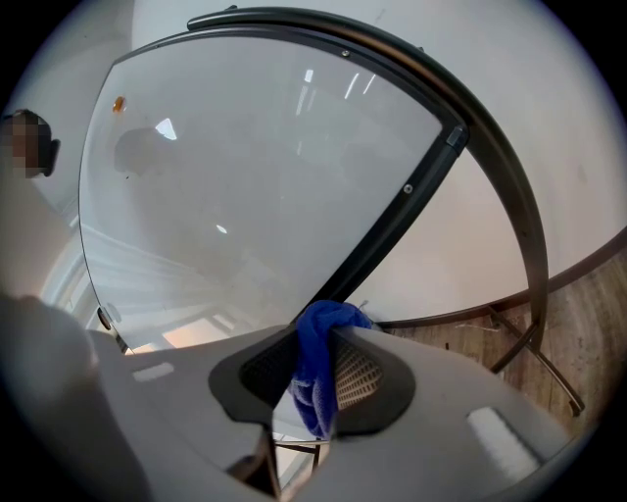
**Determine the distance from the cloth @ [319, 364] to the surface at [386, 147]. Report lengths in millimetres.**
152 millimetres

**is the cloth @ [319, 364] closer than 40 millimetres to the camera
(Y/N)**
N

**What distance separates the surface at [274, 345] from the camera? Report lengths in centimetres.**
7.5 centimetres

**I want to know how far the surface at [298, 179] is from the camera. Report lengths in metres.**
0.086 metres

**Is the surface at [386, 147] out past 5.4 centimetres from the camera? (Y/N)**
Y

